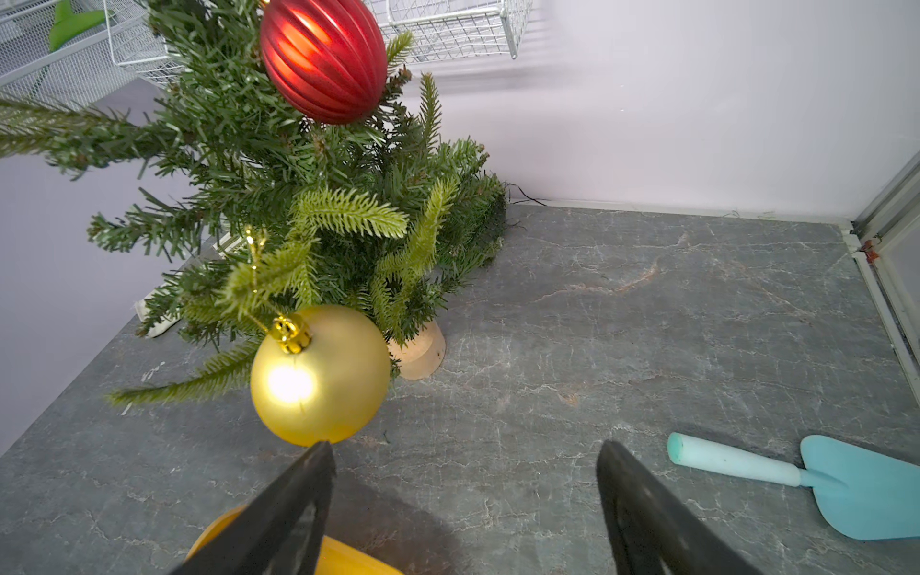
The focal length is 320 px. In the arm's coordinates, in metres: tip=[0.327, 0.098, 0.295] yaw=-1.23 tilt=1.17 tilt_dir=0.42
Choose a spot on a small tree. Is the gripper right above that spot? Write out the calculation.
Small tree: at (369, 208)
Where the gripper would land: (522, 539)
Error right in the image ≈ -0.048 m
Error up in the image ≈ 0.109 m
Image right, in the arm's axes = (cos(yaw), sin(yaw)) = (cos(-1.23), sin(-1.23)) = (0.334, -0.942)
Image up, in the arm's axes = (-sin(yaw), cos(yaw)) = (0.942, 0.334)
Move = error right * image right + error up * image up = -0.048 * (0.334, -0.942) + 0.109 * (0.942, 0.334) = (0.087, 0.082) m
New position = tip + move = (0.327, 0.098) + (0.087, 0.082) = (0.414, 0.180) m
Distance to move = sqrt(0.087^2 + 0.082^2) = 0.120 m
Lined up (within 0.02 m)? 0.120 >= 0.02, so no
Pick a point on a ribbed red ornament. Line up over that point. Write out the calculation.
Ribbed red ornament: at (321, 39)
Where the gripper would land: (522, 539)
Error right in the image ≈ -0.049 m
Error up in the image ≈ 0.139 m
Image right, in the arm's axes = (cos(yaw), sin(yaw)) = (cos(-1.23), sin(-1.23)) = (0.334, -0.942)
Image up, in the arm's axes = (-sin(yaw), cos(yaw)) = (0.942, 0.334)
Move = error right * image right + error up * image up = -0.049 * (0.334, -0.942) + 0.139 * (0.942, 0.334) = (0.115, 0.093) m
New position = tip + move = (0.327, 0.098) + (0.115, 0.093) = (0.442, 0.191) m
Distance to move = sqrt(0.115^2 + 0.093^2) = 0.148 m
Lined up to begin with (within 0.02 m)? 0.148 >= 0.02, so no
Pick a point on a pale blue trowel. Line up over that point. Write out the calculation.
Pale blue trowel: at (841, 464)
Where the gripper would land: (522, 539)
Error right in the image ≈ 0.291 m
Error up in the image ≈ 0.049 m
Image right, in the arm's axes = (cos(yaw), sin(yaw)) = (cos(-1.23), sin(-1.23)) = (0.334, -0.942)
Image up, in the arm's axes = (-sin(yaw), cos(yaw)) = (0.942, 0.334)
Move = error right * image right + error up * image up = 0.291 * (0.334, -0.942) + 0.049 * (0.942, 0.334) = (0.143, -0.258) m
New position = tip + move = (0.327, 0.098) + (0.143, -0.258) = (0.470, -0.160) m
Distance to move = sqrt(0.143^2 + (-0.258)^2) = 0.295 m
Lined up to begin with (within 0.02 m)? 0.295 >= 0.02, so no
